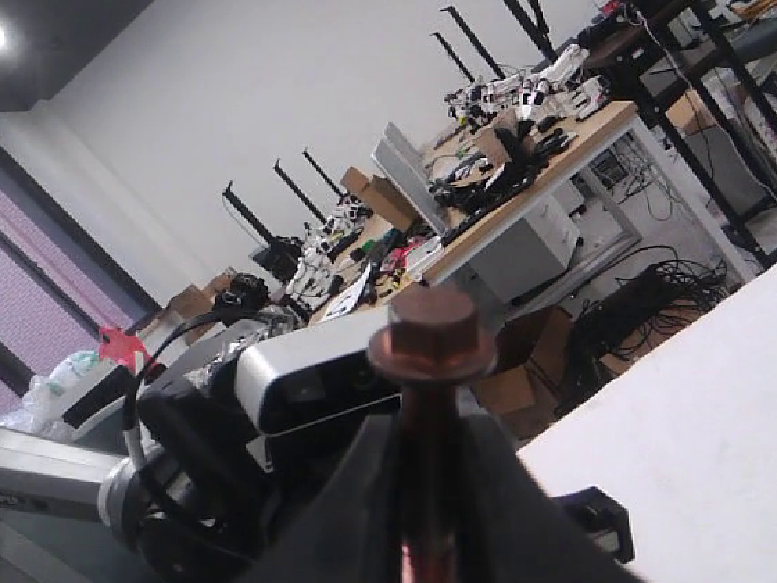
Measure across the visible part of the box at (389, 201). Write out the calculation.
Physical size ~ 28.2 cm
Endpoints: (348, 169), (413, 221)
Apparent size = sqrt((413 - 348)**2 + (221 - 169)**2) = 83 px
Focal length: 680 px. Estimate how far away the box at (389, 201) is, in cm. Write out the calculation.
Distance from the camera = focal length * physical size / apparent size = 680 * 28.2 / 83 = 231.0 cm
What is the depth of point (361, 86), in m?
4.88
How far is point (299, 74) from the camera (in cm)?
490.2
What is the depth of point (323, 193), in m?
5.12
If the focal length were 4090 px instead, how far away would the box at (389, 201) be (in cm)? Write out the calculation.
Distance from the camera = focal length * physical size / apparent size = 4090 * 28.2 / 83 = 1389.6 cm
